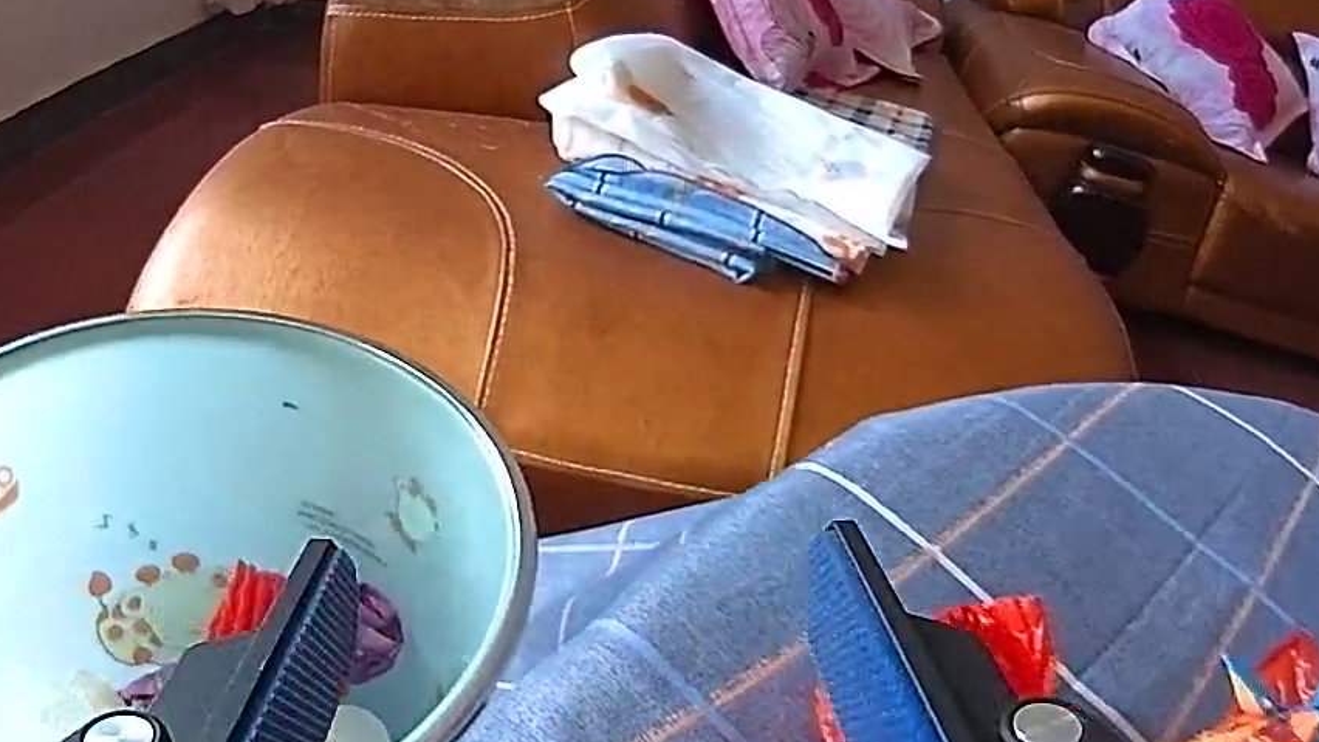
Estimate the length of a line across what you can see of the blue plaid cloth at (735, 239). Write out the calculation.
Real size ≈ 28.6 cm
Endpoints: (563, 168), (834, 281)
Size in pixels = √((834 − 563)² + (281 − 168)²) = 294 px
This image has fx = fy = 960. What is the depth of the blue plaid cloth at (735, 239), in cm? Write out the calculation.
Depth = focal length × real size / size in pixels = 960 × 28.6 / 294 = 93.4 cm
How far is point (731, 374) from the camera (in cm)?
80.1
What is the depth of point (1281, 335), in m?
1.615
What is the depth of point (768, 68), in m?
1.344
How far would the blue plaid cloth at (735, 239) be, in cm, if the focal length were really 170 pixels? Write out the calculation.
Depth = focal length × real size / size in pixels = 170 × 28.6 / 294 = 16.5 cm
